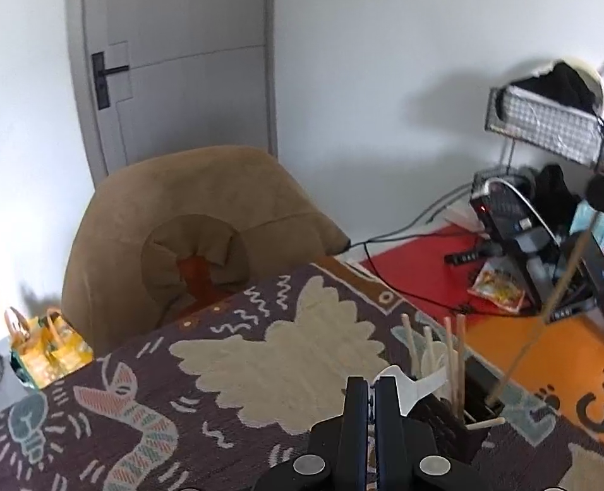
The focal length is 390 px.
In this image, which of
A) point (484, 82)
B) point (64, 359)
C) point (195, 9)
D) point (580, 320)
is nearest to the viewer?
point (580, 320)

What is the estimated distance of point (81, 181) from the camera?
4.646 feet

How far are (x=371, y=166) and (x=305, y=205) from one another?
0.66 m

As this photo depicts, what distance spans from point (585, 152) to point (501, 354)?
1.273 ft

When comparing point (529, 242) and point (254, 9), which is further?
point (254, 9)

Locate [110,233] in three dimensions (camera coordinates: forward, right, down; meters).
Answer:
(0.658, -0.356, -0.030)

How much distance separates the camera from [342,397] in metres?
0.42

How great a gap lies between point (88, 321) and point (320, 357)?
459mm

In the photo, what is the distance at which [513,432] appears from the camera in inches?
13.88

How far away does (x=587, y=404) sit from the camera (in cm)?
36.9

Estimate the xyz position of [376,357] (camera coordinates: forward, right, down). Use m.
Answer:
(0.472, 0.092, 0.141)

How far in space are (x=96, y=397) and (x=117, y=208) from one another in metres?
0.35

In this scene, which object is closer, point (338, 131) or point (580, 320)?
point (580, 320)

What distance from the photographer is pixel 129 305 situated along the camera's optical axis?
681 mm

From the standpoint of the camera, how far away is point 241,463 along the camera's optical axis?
14.18 inches

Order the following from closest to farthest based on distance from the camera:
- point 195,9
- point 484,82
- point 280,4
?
point 484,82, point 195,9, point 280,4

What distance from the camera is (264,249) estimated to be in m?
0.71

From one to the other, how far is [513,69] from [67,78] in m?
1.47

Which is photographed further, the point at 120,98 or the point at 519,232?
the point at 120,98

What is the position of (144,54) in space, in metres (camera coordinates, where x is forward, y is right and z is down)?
(1.325, -0.646, -0.760)

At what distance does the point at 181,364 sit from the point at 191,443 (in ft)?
0.39

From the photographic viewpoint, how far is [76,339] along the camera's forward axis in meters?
1.18

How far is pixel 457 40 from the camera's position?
2.708 ft
